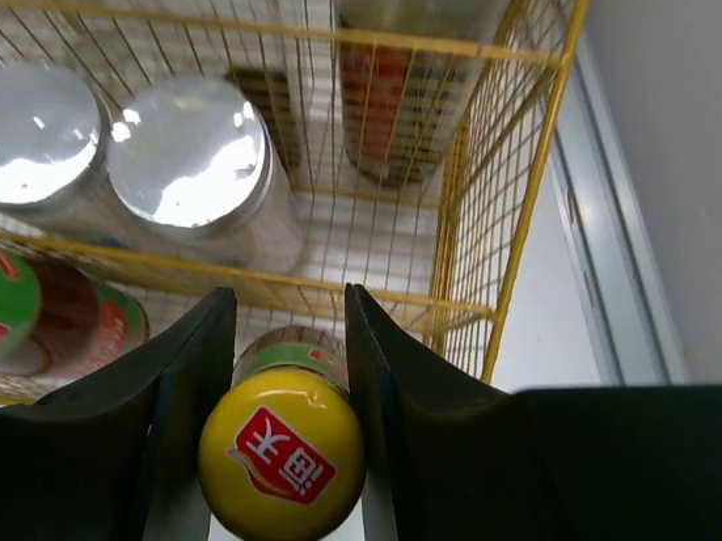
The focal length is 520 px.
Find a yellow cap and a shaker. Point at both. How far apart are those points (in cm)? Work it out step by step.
Yellow cap: at (282, 449), depth ≈ 8.7 cm
Shaker: at (194, 164), depth ≈ 17.7 cm
Offset in the image plane ≈ 6.9 cm
Depth offset = 17.7 - 8.7 = 9.0 cm
Total distance = sqrt(offset in the image plane^2 + depth offset^2) = sqrt(6.9^2 + 9.0^2) = 11.3 cm
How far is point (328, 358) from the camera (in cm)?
12.4
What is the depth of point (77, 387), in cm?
8.0
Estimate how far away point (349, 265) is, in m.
0.35
